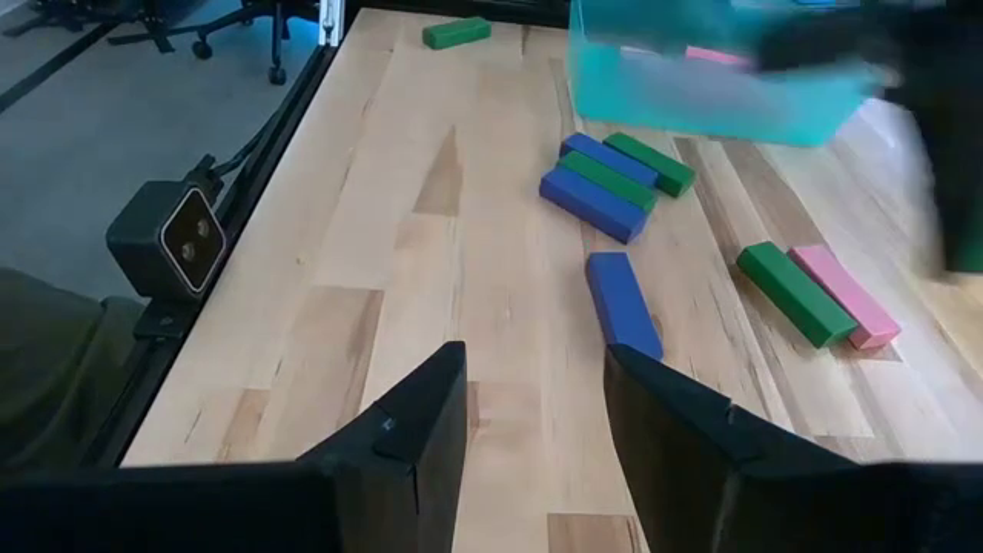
If the gripper closed right now aiming at the blue block @ (619, 301), on which side of the gripper, from the camera's view, would the blue block @ (619, 301) be left behind, right or left? Answer: Right.
Dragging a cursor across the photo from the right edge to the left edge, which would it pass first, the blue block @ (619, 301) or the green block @ (787, 284)? Answer: The green block.
If I nudge the green block @ (787, 284) away from the blue-purple block @ (578, 143), which way does it travel in the photo, left or right? Answer: Right.
Cropping slivers off the image's lower edge, which object is lost sooner, the blue block @ (619, 301) or the blue-purple block @ (578, 143)? Answer: The blue block.
If pixels are streamed from the bottom row upward, does the blue-purple block @ (578, 143) arrive before the green block @ (787, 284)? Answer: No.
